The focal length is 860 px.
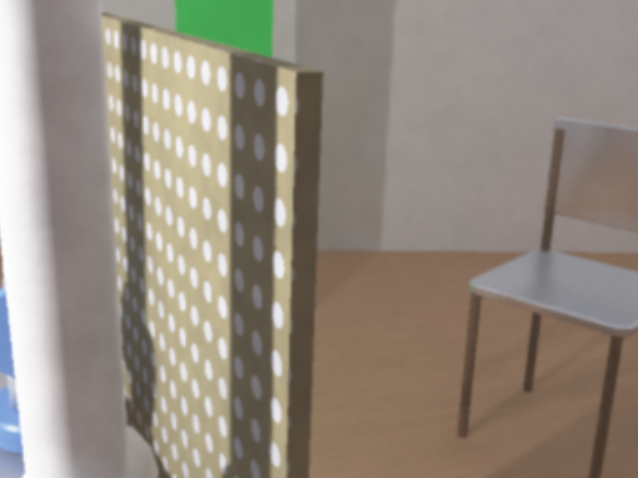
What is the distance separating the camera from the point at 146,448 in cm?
73.8

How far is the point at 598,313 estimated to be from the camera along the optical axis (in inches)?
82.24

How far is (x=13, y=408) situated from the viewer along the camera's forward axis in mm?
987

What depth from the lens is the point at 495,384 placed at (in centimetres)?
271.2
